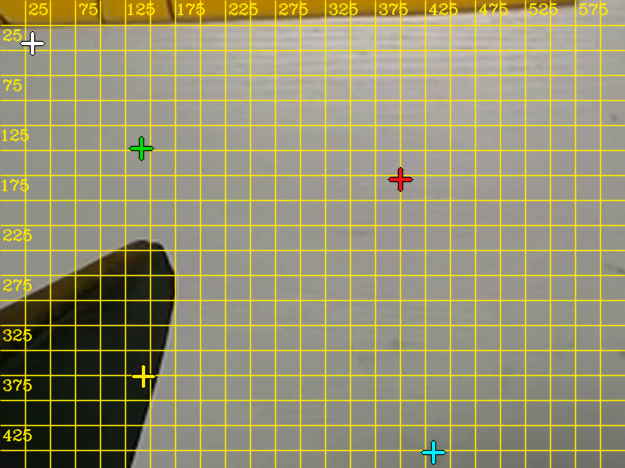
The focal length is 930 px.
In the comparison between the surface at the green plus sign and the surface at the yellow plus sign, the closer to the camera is the surface at the yellow plus sign.
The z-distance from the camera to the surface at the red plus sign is 41.4 centimeters.
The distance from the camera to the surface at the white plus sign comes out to 44.4 centimeters.
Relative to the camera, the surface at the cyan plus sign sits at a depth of 41.9 centimeters.
